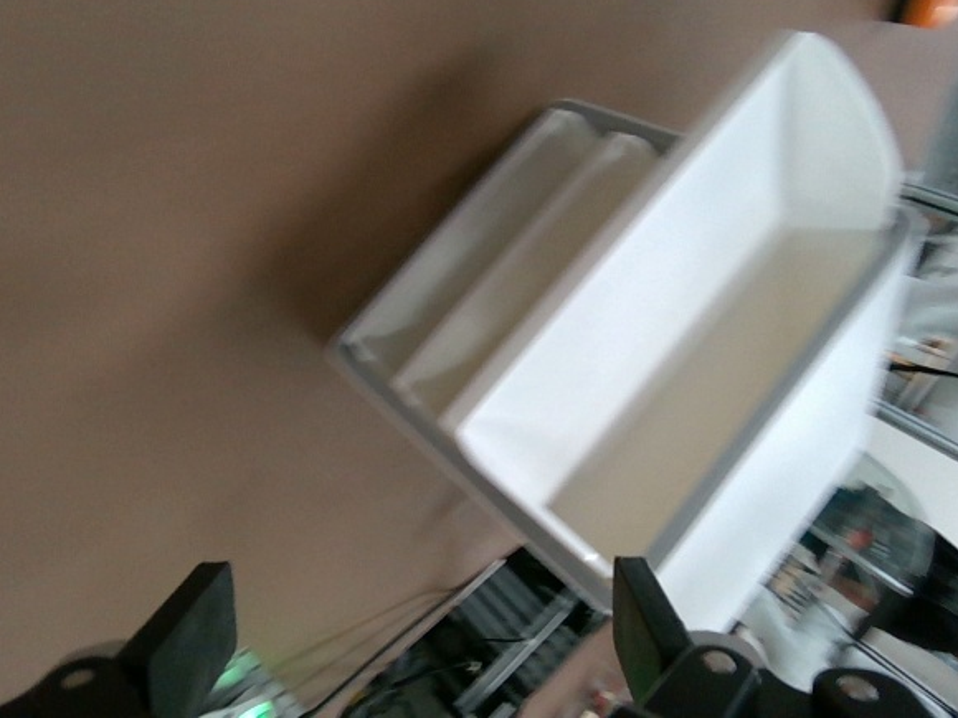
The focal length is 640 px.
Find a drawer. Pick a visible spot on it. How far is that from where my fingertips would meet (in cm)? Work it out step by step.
Where the fingertips would meet: pixel (427, 570), depth ≈ 16.4 cm
Drawer: pixel (679, 370), depth ≈ 42.2 cm
Forward = object depth − fingertip depth = 42.2 − 16.4 = 25.8 cm
Right of the fingertips ≈ 15.0 cm
Down from the fingertips ≈ -3.5 cm
Total distance = √(forward² + right² + down²) = √(25.8² + 15.0² + (-3.5)²) = 30.0 cm
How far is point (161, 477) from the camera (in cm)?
44.5
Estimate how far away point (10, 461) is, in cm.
36.7
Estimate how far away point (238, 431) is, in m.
0.47
